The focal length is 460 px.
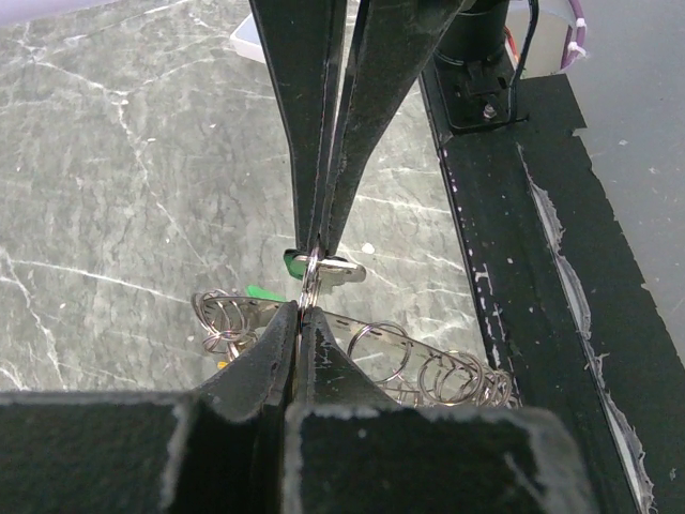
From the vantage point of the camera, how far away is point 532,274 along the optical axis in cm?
35.3

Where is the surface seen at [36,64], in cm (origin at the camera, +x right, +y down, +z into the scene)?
(-38.3, -24.1, 55.9)

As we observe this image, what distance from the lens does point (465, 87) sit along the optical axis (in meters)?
0.43

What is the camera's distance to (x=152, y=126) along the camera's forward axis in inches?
18.92

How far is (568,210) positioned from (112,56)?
530 millimetres

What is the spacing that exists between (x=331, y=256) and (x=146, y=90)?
0.47 m

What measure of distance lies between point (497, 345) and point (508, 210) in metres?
0.11

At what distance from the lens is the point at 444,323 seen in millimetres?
346

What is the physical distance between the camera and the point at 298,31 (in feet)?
0.30

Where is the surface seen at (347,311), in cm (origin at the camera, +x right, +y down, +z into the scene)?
(0.3, 4.2, 36.1)

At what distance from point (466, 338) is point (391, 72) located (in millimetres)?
275

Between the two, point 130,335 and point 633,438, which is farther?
point 130,335

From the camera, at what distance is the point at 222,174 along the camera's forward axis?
0.44 metres

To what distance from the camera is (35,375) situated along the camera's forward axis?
370 millimetres

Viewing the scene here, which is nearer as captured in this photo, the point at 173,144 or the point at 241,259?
the point at 241,259

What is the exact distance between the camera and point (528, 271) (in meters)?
0.35

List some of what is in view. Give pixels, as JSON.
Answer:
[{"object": "keyring", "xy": [308, 281]}]
